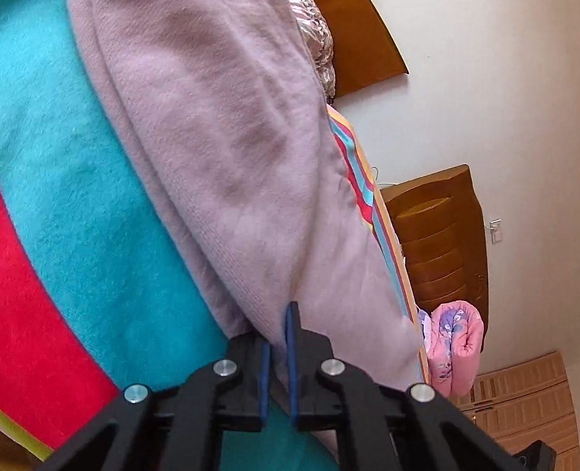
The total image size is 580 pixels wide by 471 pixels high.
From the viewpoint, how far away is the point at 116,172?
0.09 meters

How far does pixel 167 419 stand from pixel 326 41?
1.45 meters

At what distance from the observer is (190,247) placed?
4.09 inches

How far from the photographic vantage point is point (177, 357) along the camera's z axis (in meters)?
0.10

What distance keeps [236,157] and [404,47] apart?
1.61 metres

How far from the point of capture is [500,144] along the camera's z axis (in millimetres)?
1323

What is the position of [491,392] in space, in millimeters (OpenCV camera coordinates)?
(2141, 1627, 2131)

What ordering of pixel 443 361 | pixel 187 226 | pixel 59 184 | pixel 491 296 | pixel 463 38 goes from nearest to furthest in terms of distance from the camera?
pixel 59 184 < pixel 187 226 < pixel 463 38 < pixel 443 361 < pixel 491 296

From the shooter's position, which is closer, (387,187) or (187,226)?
(187,226)

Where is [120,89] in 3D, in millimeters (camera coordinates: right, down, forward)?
(-63, -55, 84)

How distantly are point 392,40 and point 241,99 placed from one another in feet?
5.05

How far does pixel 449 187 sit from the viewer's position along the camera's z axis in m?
1.46

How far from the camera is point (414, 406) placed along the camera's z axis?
0.205 feet

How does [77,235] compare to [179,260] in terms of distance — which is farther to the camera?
[179,260]

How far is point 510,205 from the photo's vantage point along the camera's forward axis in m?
1.49

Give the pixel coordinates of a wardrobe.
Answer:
(524, 406)

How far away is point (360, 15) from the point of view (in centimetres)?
115.2

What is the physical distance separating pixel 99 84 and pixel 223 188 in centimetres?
6.8

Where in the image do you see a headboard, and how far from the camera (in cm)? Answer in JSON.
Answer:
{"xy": [445, 238], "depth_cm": 157.9}

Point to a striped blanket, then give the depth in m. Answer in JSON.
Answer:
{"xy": [48, 214], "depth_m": 0.069}
